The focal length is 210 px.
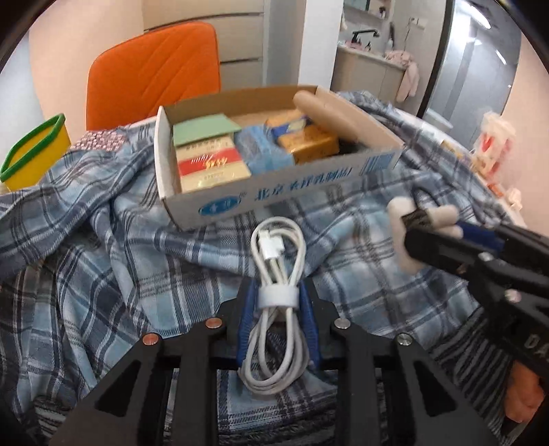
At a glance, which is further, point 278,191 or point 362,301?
point 278,191

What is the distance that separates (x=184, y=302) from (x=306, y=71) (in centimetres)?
126.8

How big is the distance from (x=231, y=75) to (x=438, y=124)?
208.8cm

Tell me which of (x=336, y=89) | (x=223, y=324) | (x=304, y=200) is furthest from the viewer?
(x=336, y=89)

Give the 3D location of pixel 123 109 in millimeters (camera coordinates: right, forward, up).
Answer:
(-337, 326, 267)

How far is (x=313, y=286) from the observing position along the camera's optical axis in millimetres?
109

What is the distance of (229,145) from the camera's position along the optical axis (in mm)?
182

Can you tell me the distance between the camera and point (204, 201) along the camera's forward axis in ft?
0.447

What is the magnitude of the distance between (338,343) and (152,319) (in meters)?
0.112

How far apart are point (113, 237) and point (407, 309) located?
21.7 centimetres

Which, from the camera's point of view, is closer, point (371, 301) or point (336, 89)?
point (371, 301)

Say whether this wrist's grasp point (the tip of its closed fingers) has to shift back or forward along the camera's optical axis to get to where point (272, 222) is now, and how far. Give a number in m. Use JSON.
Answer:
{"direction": "forward", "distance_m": 0.022}

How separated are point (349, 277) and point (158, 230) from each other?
0.136m

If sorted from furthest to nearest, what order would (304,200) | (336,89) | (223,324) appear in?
(336,89), (304,200), (223,324)

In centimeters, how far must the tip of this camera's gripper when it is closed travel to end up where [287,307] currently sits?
2.7

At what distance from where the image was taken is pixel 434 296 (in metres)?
0.122

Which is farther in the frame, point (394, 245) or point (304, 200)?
point (304, 200)

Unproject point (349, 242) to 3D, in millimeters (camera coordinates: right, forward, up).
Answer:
(58, 154, -10)

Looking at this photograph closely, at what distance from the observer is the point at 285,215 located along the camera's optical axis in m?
0.168

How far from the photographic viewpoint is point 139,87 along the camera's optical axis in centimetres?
30.4

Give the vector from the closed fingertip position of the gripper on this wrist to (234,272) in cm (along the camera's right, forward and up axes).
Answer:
(-2.4, -0.3, 0.8)

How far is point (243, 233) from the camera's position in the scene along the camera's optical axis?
0.512 feet

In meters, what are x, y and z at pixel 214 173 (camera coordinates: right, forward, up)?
(-0.046, 0.158, 0.044)

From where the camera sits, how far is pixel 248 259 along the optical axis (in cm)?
13.1

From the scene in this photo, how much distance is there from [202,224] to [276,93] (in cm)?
23.2

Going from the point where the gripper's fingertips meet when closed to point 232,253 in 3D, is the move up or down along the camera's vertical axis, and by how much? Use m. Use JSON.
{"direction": "up", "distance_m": 0.019}

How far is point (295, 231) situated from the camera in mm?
147
